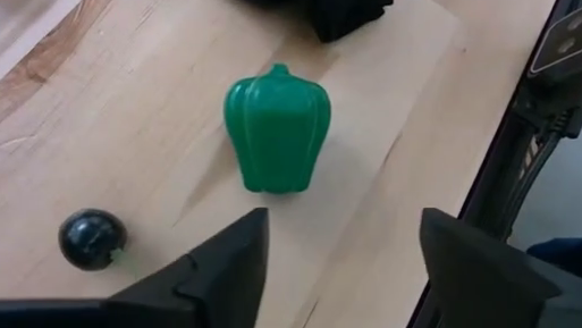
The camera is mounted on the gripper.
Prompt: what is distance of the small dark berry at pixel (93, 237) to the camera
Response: 15.4 centimetres

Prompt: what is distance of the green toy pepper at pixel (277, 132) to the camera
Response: 15.2 centimetres

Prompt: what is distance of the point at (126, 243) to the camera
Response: 17.6 centimetres

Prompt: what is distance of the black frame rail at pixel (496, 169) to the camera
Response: 20.7 centimetres

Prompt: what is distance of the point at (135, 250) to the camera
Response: 17.6 centimetres

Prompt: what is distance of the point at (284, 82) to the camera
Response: 15.6 centimetres

